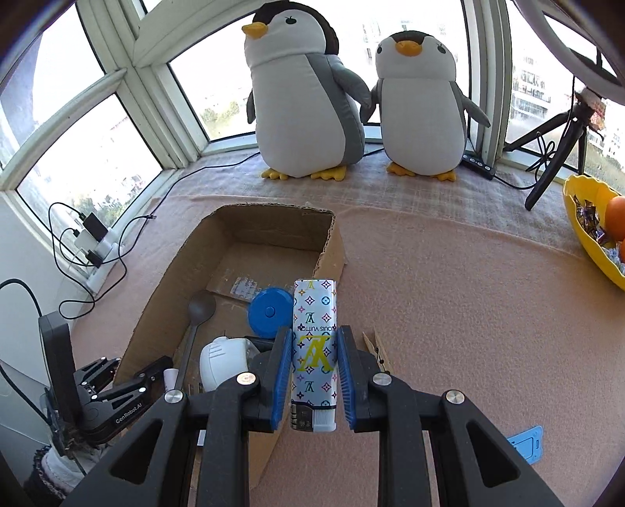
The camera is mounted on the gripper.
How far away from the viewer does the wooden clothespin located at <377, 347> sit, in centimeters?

19.0 centimeters

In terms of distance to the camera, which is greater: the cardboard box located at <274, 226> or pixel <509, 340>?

the cardboard box located at <274, 226>

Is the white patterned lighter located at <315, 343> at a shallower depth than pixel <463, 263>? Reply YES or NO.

YES

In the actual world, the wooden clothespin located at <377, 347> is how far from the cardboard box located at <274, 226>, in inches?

6.6 inches

